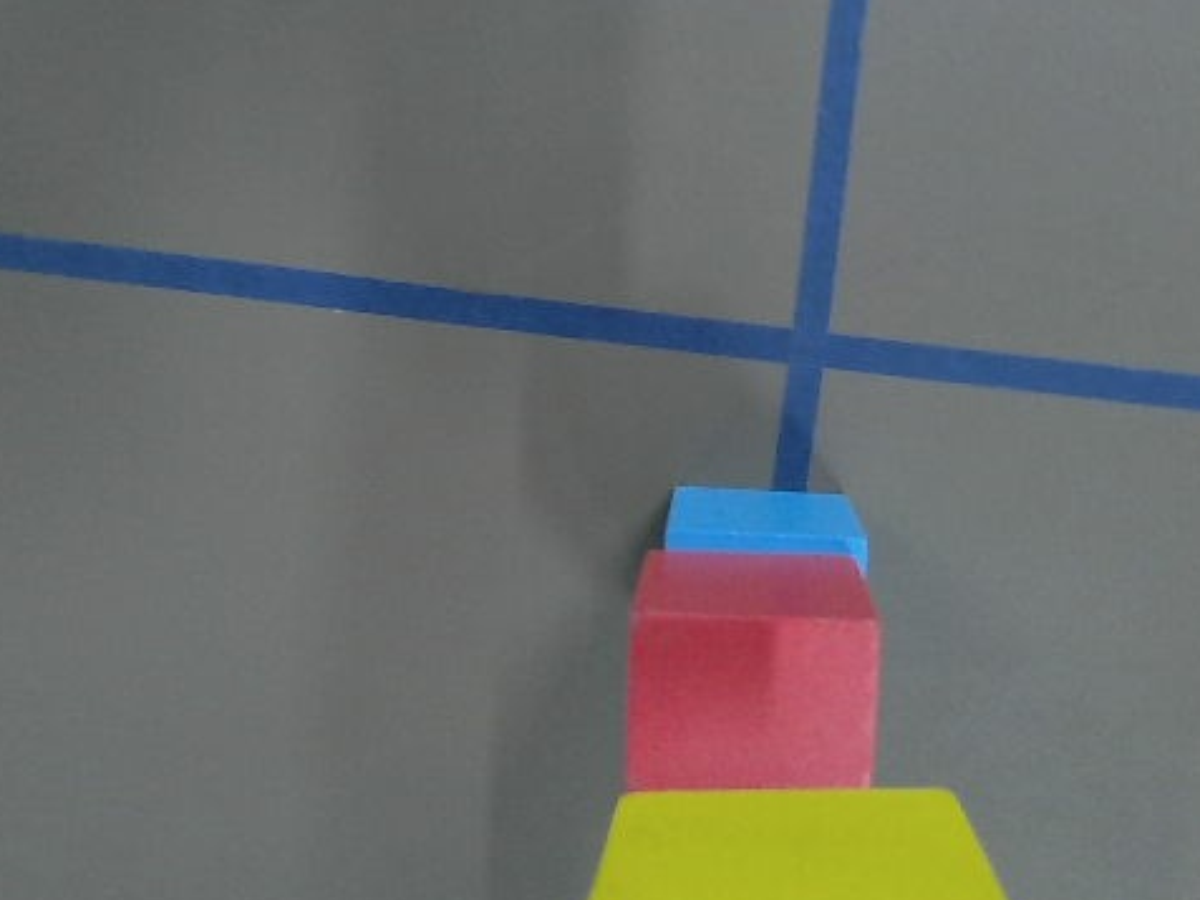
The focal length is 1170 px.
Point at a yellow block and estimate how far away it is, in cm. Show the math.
Position in the image: (800, 873)
Endpoints: (596, 882), (999, 882)
Size in pixels = 999 - 596 = 403 px
True size ~ 5.3 cm
Depth = focal length * true size / size in pixels = 1170 * 5.3 / 403 = 15.4 cm
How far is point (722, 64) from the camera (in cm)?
31.9
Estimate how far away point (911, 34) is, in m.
0.318
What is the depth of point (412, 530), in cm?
33.7
